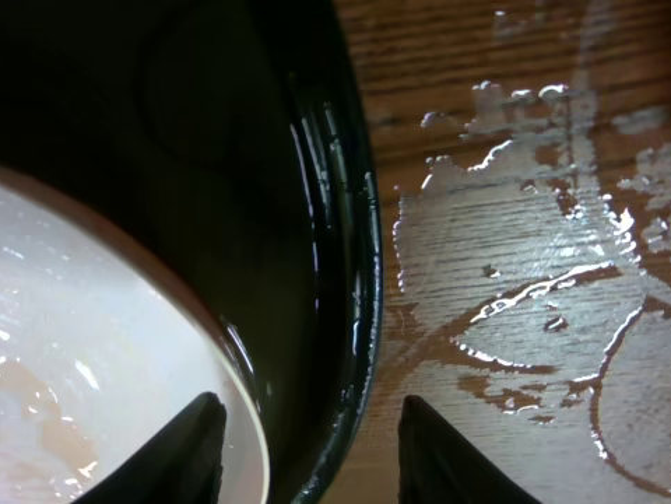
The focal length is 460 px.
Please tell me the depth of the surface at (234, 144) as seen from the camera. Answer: approximately 10.8 centimetres
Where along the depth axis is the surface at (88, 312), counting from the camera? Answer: approximately 12.6 centimetres
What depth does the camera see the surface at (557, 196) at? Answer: approximately 11.9 centimetres
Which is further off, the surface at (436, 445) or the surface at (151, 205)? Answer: the surface at (151, 205)
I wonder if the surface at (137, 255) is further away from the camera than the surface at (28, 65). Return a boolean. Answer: true
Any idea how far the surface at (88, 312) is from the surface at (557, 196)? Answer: approximately 13.1 centimetres
